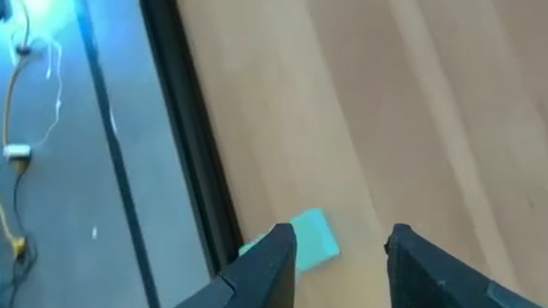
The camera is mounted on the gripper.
the teal block at [307, 242] depth along approach from the gripper tips ... 5 inches
